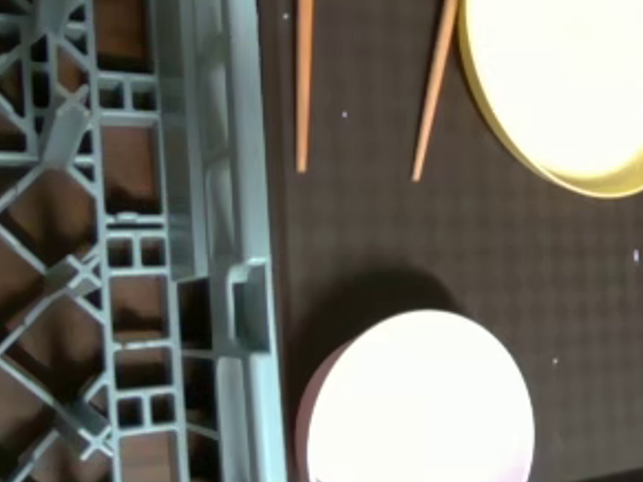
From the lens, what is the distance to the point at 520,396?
34.0 cm

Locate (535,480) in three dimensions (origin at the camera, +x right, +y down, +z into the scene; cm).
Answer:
(12.3, 13.7, 39.5)

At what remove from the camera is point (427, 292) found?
0.380m

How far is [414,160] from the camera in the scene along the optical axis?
1.260 ft

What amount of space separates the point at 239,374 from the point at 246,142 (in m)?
0.081

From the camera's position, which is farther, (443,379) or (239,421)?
(443,379)

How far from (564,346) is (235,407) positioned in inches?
9.14

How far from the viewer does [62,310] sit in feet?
0.986

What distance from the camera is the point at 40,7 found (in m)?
0.271

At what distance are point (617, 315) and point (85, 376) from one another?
1.022 ft

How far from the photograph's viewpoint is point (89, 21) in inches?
12.31

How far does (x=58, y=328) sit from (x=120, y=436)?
0.169 ft

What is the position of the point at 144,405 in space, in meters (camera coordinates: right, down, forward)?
(-0.074, 0.069, 0.300)

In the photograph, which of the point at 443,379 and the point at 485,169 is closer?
the point at 443,379

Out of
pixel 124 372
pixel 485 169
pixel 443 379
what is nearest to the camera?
pixel 124 372

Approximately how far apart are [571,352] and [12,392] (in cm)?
30.0

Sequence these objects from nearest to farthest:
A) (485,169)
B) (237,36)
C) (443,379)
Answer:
1. (237,36)
2. (443,379)
3. (485,169)

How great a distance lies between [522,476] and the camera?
33.5 centimetres

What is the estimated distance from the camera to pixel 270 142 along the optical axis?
35.2 centimetres

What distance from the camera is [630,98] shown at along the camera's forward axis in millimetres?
448

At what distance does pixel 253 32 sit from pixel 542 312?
248mm

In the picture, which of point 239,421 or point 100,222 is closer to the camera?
point 239,421

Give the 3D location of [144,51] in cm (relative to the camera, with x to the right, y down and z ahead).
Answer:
(-7.7, -8.2, 32.7)
